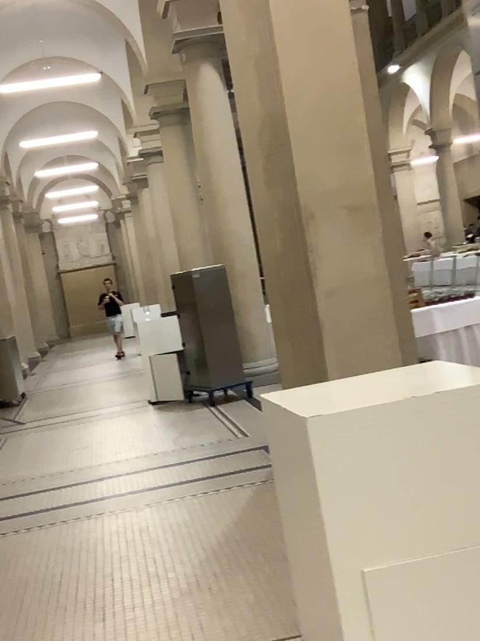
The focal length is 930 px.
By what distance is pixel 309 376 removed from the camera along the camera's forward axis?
319cm

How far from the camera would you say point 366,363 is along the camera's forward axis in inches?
125

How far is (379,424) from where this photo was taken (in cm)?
241

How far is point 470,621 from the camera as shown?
8.11 feet

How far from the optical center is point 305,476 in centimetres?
251

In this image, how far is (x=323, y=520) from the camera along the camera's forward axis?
243 centimetres

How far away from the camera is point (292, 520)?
2709 mm
